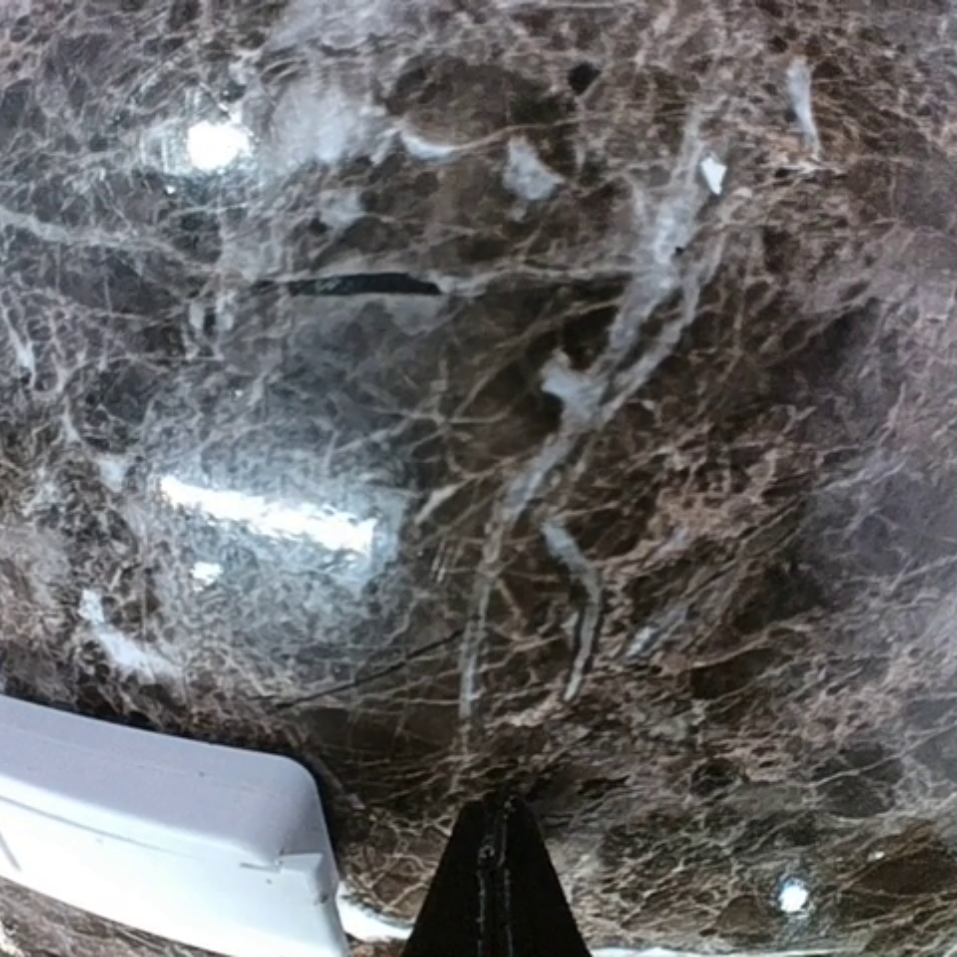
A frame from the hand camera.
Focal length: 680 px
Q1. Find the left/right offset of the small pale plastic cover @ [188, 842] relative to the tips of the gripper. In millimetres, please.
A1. 41 millimetres to the left.

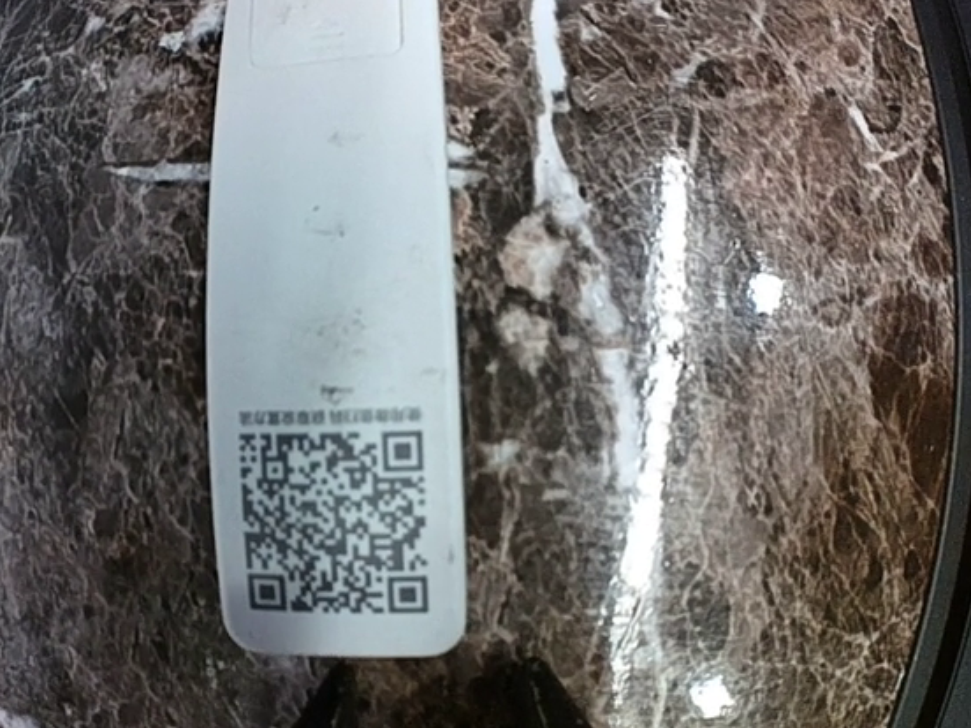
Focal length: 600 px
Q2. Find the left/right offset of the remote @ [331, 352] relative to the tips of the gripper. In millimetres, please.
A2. 15 millimetres to the left.

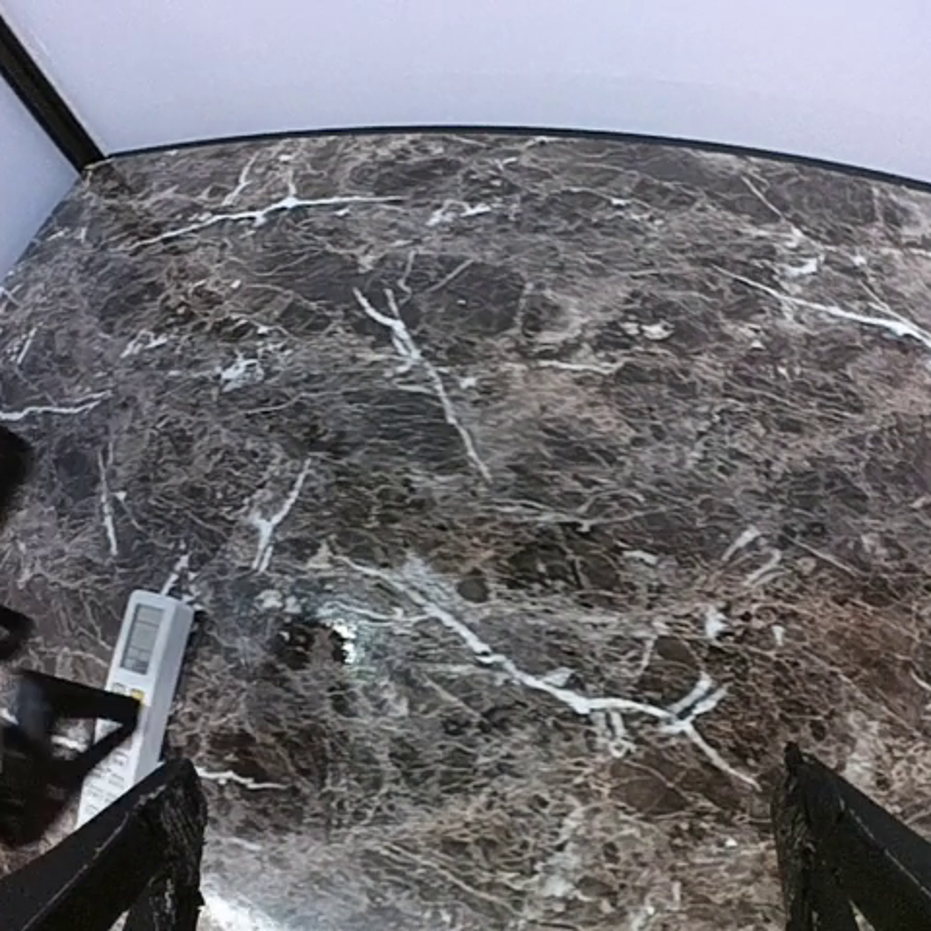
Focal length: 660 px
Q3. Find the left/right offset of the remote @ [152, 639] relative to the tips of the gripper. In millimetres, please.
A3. 182 millimetres to the left.

